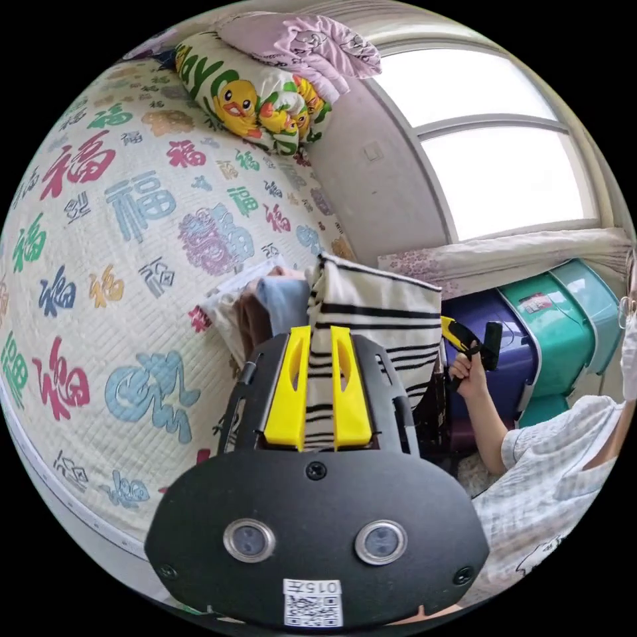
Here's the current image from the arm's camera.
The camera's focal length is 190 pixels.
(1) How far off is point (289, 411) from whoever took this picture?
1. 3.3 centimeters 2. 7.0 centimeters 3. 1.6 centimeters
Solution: 2.
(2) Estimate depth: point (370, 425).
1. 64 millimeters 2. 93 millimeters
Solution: 1.
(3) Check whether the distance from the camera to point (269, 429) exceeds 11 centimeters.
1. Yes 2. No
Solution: 2.
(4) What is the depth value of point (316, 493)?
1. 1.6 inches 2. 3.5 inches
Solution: 1.
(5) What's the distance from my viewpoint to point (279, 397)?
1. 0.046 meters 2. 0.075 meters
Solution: 2.
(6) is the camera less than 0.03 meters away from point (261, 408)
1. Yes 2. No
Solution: 2.
